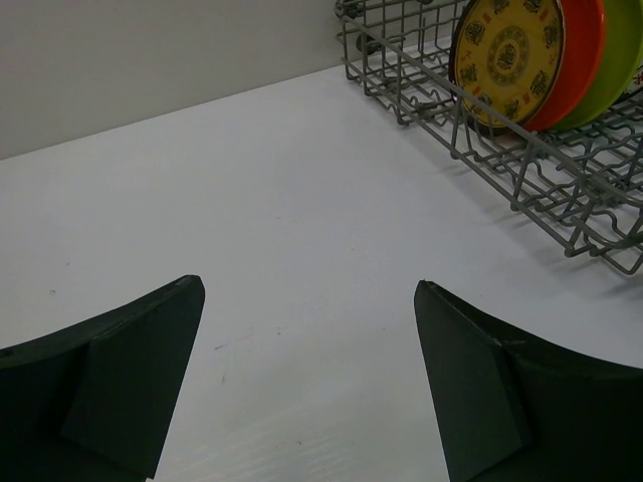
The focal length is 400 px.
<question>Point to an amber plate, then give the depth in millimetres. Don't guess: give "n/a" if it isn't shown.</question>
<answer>(507,58), 396mm</answer>
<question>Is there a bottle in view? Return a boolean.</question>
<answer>False</answer>
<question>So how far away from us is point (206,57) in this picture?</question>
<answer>About 526mm.</answer>
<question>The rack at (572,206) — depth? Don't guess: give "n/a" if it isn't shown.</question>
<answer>About 343mm.</answer>
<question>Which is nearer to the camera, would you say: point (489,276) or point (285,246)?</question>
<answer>Point (489,276).</answer>
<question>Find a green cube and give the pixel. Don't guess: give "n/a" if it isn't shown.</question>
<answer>n/a</answer>
